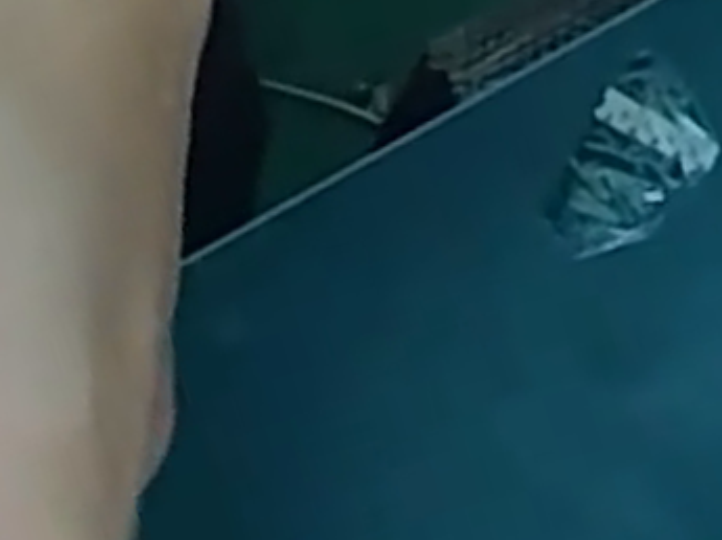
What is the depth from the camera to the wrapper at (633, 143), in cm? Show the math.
Edges: (553, 232), (692, 93)
True size parallel to the image plane ≈ 6.9 cm
Apparent size = √((692 − 553)² + (232 − 93)²) = 197 px
Focal length ≈ 1640 px
Depth = focal length × true size / apparent size = 1640 × 6.9 / 197 = 57.4 cm
